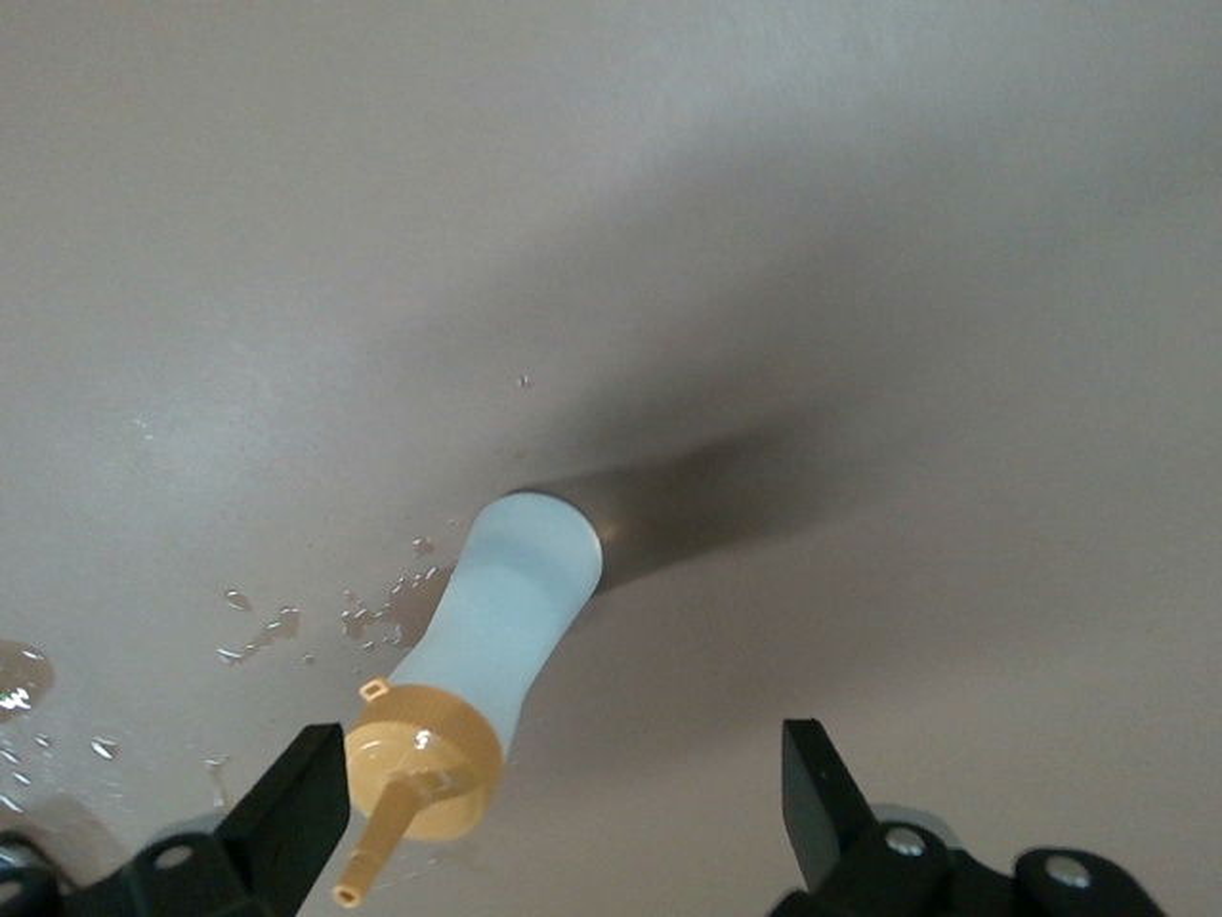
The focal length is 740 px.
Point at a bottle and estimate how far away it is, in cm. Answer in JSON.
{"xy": [430, 736], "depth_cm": 23.8}
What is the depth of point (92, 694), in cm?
49.7
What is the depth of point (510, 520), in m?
0.358
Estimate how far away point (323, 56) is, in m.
0.313
